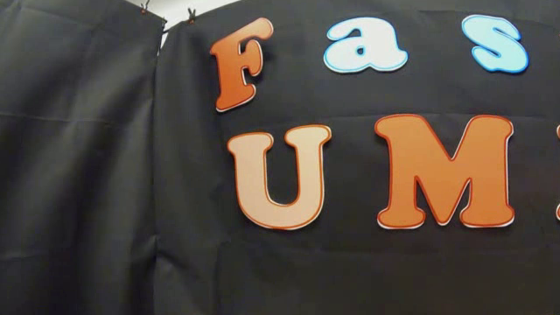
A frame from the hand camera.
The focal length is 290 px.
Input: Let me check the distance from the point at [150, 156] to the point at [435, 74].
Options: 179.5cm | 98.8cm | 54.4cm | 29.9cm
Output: 98.8cm
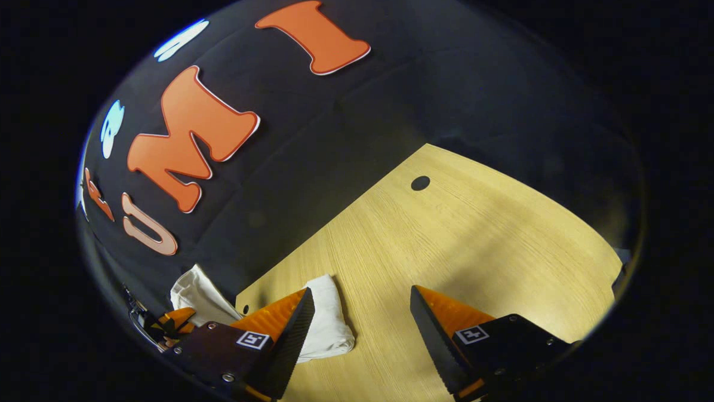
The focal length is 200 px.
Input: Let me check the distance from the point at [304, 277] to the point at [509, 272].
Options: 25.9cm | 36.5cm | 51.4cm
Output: 51.4cm
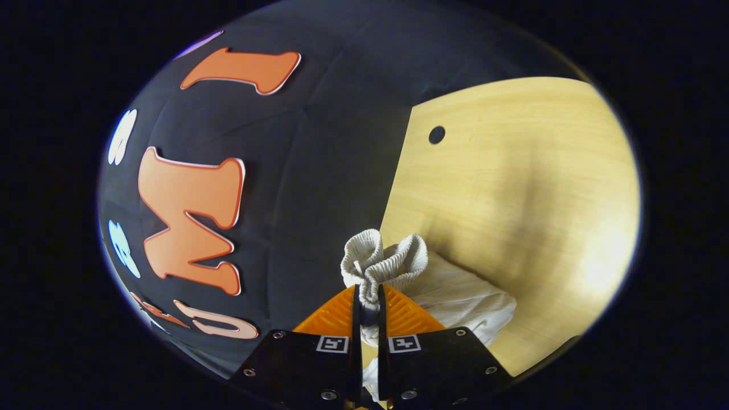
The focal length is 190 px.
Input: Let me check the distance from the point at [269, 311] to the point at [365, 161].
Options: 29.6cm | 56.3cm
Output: 56.3cm
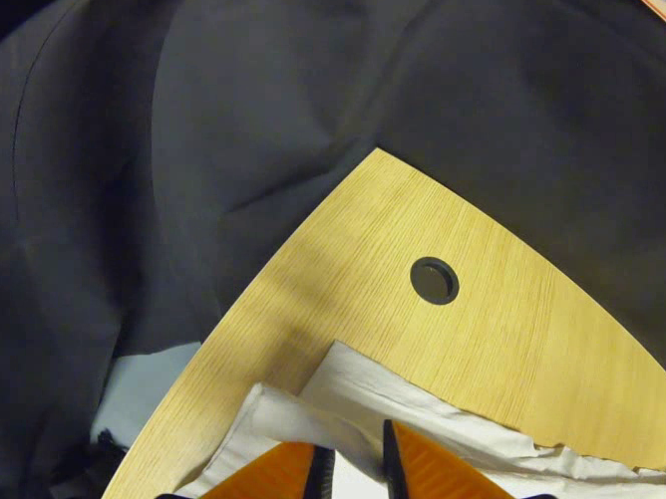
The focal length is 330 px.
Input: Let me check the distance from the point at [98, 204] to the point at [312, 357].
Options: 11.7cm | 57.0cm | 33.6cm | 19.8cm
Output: 33.6cm
